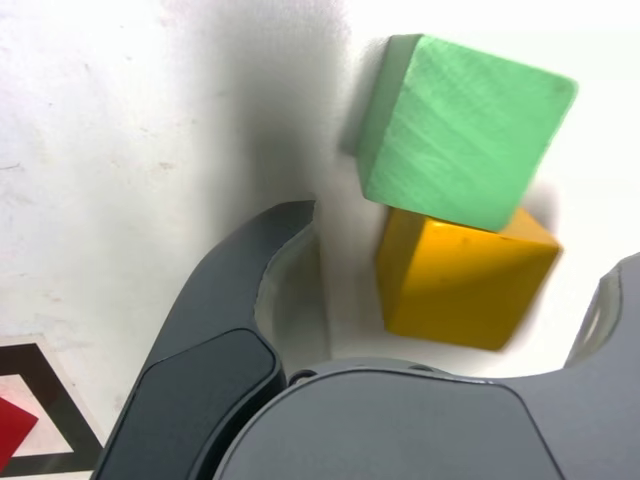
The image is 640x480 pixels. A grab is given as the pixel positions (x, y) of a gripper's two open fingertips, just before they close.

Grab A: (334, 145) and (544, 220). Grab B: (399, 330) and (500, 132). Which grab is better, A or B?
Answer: A

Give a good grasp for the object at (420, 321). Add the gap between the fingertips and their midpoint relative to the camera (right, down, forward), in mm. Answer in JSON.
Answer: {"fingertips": [[319, 158], [559, 217]], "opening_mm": 87, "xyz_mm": [43, -18, 132]}

